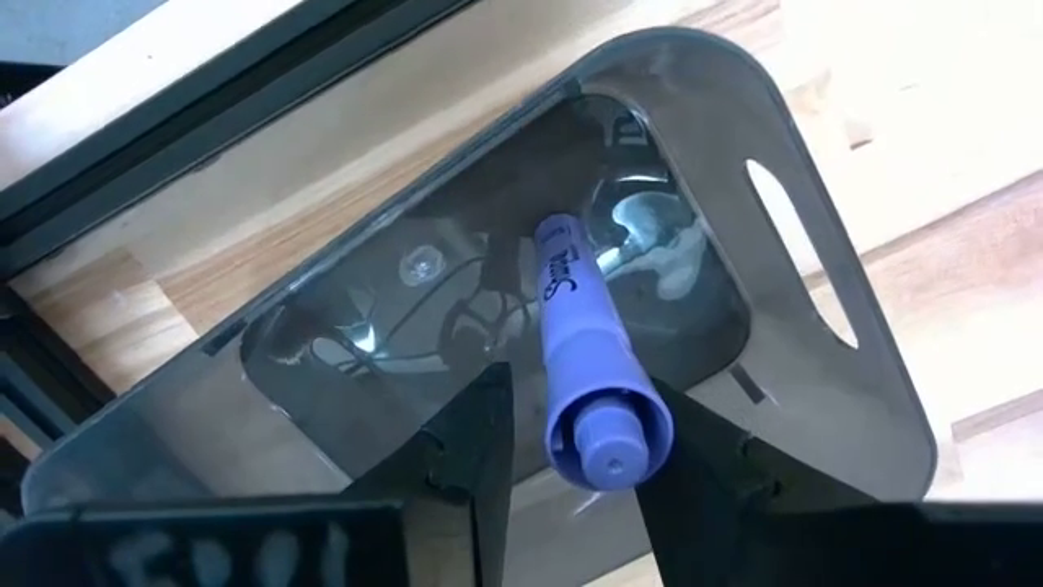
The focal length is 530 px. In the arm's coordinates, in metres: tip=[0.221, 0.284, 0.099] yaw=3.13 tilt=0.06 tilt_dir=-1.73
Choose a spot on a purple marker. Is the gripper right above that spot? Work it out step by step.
Purple marker: at (569, 310)
Spot straight below the gripper: (574, 390)
Offset right in the picture ≈ -0.001 m
Offset up in the picture ≈ 0.016 m
Picture right, in the arm's axes = (cos(yaw), sin(yaw)) = (cos(3.13), sin(3.13)) = (-1.000, 0.012)
Picture up, in the arm's axes = (-sin(yaw), cos(yaw)) = (-0.012, -1.000)
Move = offset right × picture right + offset up × picture up = -0.001 × (-1.000, 0.012) + 0.016 × (-0.012, -1.000) = (0.001, -0.016) m
New position = tip + move = (0.221, 0.284) + (0.001, -0.016) = (0.222, 0.268) m
Distance to move = √(0.001² + (-0.016)²) = 0.016 m
Lined up (within 0.02 m)? 0.016 < 0.02, so yes
